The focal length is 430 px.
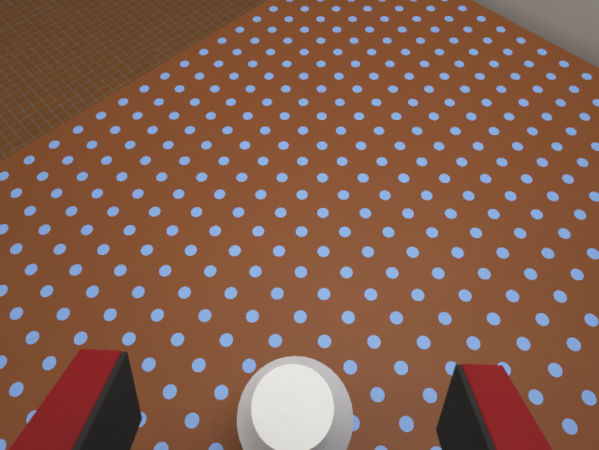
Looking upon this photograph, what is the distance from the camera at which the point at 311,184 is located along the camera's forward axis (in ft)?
1.166

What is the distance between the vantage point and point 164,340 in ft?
0.971

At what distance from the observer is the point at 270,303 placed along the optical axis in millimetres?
308

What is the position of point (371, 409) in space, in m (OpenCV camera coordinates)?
(0.046, 0.118, 0.274)

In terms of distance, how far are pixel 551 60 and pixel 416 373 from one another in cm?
34.0

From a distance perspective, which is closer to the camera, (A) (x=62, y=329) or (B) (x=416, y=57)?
(A) (x=62, y=329)

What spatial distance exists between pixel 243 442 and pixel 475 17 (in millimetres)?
464

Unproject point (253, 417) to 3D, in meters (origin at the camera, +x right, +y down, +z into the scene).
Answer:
(-0.017, 0.069, 0.153)

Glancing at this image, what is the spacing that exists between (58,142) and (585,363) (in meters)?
0.447

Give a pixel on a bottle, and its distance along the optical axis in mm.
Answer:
[295,408], 155 mm

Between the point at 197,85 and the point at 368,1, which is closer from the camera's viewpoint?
the point at 197,85

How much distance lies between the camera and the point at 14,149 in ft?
3.970

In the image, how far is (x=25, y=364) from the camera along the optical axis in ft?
0.950

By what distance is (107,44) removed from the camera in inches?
55.64

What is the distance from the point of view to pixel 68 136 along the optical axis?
15.09 inches

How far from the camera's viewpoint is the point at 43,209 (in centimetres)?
34.7

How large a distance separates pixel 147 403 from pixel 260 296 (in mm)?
100

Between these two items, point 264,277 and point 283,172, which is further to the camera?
point 283,172
